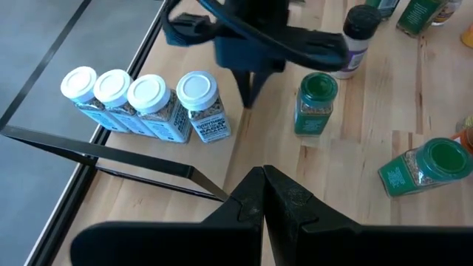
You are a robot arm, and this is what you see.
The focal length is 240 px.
Q: If I put my fingers on the left side of the white-lidded jar at (79, 80), from the camera's view, are they between the white-lidded jar at (79, 80) and the green-lidded jar at (319, 87)?
A: no
Q: If the green-lidded jar at (319, 87) started tipping sideways toward the white round lid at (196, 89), which side of the green-lidded jar at (319, 87), left or right as the camera sees it, would need a brace?
A: left
Q: A tool is carried from the white round lid straight over to the white-lidded jar at (79, 80). Does it head right or left in the picture?
A: left
